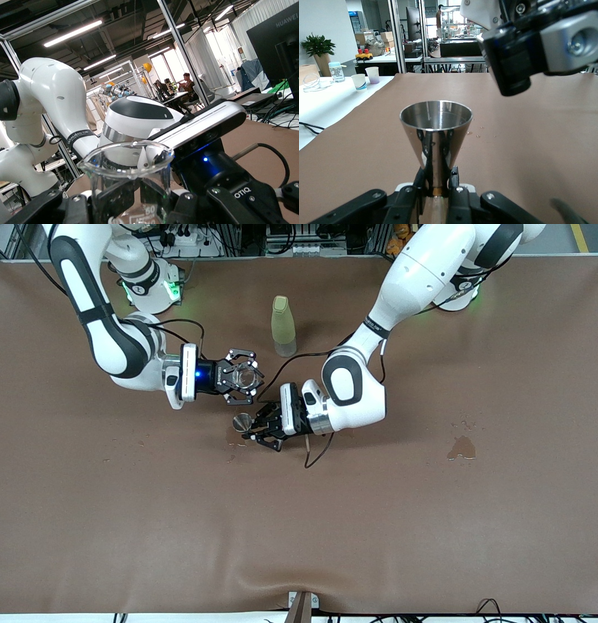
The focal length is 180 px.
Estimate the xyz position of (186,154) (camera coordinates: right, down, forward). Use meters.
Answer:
(0.040, 0.046, 0.201)

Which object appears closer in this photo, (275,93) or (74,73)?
(74,73)

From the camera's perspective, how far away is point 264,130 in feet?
2.608

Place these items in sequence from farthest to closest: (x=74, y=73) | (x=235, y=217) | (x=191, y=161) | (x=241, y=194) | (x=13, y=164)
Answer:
(x=13, y=164) → (x=74, y=73) → (x=191, y=161) → (x=241, y=194) → (x=235, y=217)

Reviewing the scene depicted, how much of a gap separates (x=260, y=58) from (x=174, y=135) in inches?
42.60

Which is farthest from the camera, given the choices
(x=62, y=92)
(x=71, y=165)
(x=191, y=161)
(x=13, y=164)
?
(x=71, y=165)

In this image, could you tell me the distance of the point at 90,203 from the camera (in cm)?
10.9

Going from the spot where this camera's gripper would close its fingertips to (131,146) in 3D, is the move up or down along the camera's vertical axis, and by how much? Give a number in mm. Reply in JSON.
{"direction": "up", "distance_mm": 34}

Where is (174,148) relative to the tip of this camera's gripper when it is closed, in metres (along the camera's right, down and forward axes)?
(0.036, -0.022, 0.027)

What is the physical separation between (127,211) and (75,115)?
1.134ft

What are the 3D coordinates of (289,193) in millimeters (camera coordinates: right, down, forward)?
(131, 76, 169)

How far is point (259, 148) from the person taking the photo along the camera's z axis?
0.688 meters

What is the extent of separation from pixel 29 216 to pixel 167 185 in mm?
70

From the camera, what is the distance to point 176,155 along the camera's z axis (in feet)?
0.650

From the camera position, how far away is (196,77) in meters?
1.368

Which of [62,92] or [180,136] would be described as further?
[62,92]

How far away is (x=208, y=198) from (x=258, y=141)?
75.1 cm

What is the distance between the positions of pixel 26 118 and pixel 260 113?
104.4cm

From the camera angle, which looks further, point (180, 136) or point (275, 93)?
point (275, 93)

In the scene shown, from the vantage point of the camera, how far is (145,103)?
0.288 metres

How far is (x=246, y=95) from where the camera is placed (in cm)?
133.5

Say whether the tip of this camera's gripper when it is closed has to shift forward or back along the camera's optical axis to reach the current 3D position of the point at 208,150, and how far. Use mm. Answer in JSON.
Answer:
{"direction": "forward", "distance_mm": 56}

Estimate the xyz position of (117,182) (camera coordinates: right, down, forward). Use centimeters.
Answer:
(-1.7, 3.5, 9.2)

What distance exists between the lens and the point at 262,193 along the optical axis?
0.590ft

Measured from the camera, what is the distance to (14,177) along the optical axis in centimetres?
63.0

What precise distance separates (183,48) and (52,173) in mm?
1148

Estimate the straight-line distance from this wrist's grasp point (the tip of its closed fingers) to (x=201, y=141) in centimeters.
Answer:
7.9
